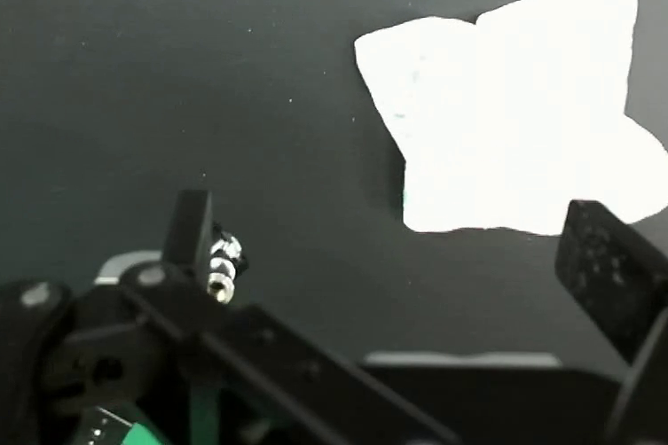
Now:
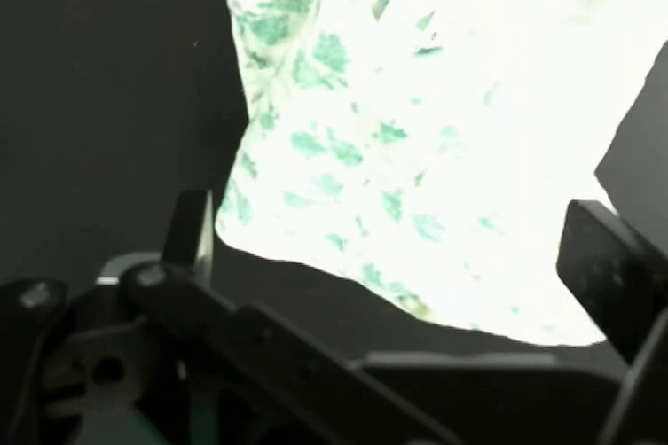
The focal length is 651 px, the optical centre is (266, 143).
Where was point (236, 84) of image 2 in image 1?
[384, 134]
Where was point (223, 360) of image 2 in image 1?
on the gripper
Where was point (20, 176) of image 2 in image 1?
[262, 237]
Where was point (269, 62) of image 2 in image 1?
[403, 115]
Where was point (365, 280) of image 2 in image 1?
[508, 222]
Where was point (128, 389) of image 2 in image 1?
on the gripper
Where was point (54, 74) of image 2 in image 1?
[269, 166]
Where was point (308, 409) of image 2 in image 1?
on the gripper
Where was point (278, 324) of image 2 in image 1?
on the gripper
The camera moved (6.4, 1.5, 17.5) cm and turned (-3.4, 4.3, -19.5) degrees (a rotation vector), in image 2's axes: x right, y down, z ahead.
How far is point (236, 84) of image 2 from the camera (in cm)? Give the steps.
In image 1: (384, 134)
Lens distortion: small
With the camera's turn undone = (384, 134) rotated by (3.4, -4.3, 19.5) degrees = (338, 128)
Disparity in x = 338 - 236 = 102 px
Pixels from centre = 338 - 266 = 72 px
Depth = (focal length * move right - pixels from centre * move ahead) / disparity = (651 * 6.4 - 72 * 17.5) / 102 = (4166.4 - 1260) / 102 = 2906.4 / 102 = 28.5 cm
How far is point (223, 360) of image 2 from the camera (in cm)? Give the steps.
In image 1: it moves with the camera, so can't triangulate
Estimated depth ≈ 8.7 cm
